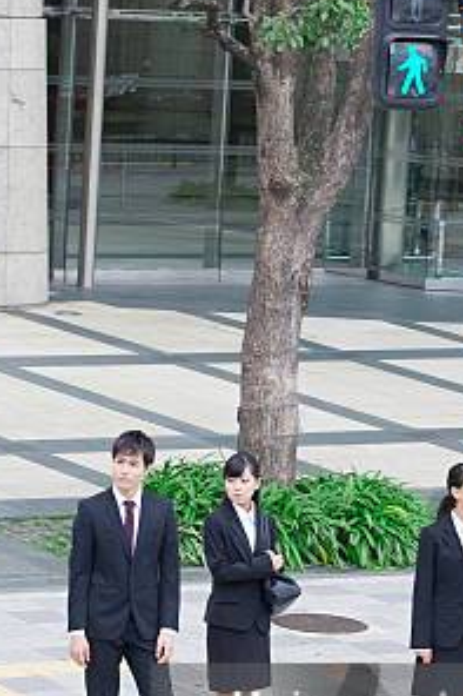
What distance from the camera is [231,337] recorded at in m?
31.4

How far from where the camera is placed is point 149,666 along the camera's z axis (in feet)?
44.9

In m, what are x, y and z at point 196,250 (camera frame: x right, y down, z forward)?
(-0.45, -1.24, 37.08)

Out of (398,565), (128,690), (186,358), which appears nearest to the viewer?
(128,690)

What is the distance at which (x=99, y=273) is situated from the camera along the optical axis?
3614 centimetres

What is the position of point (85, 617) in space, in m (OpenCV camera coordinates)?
(-0.69, 1.27, 13.67)

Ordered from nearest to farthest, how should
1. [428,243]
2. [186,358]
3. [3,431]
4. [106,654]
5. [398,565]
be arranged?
1. [106,654]
2. [398,565]
3. [3,431]
4. [186,358]
5. [428,243]

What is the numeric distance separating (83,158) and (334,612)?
684 inches

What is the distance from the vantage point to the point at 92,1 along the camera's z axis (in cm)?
3537

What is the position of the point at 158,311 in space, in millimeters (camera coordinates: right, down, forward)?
(-829, -413, 33197)

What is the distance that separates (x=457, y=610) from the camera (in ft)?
46.8

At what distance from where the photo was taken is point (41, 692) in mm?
16186

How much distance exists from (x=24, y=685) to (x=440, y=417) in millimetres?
10955

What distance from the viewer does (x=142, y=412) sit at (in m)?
26.0

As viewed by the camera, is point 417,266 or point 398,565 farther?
point 417,266

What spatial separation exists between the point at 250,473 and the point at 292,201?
708 centimetres

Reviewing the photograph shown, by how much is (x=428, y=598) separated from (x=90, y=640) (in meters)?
1.74

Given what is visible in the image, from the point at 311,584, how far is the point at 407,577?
0.80 meters

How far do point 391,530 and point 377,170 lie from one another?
18326 millimetres

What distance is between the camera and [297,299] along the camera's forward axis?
21.4 meters

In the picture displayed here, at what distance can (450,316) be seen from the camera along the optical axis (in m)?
34.4

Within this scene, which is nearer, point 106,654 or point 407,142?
point 106,654
